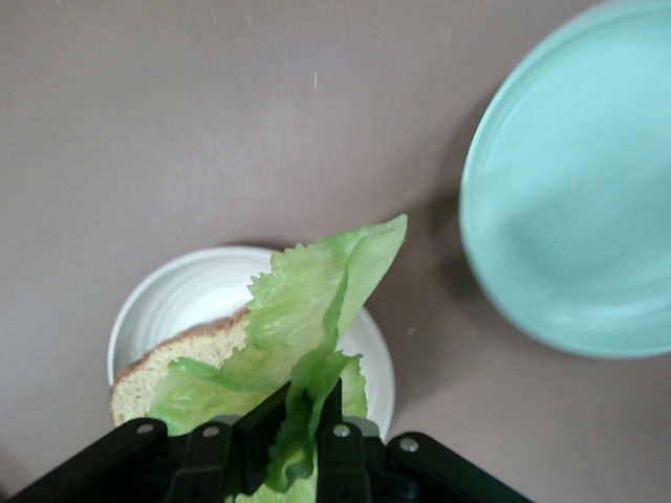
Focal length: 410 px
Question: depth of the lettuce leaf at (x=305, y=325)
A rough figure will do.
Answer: 15 cm

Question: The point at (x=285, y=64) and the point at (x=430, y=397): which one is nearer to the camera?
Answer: The point at (x=285, y=64)

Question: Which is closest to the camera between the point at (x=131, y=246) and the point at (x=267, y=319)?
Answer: The point at (x=267, y=319)

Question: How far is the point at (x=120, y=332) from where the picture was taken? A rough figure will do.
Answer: 28 cm

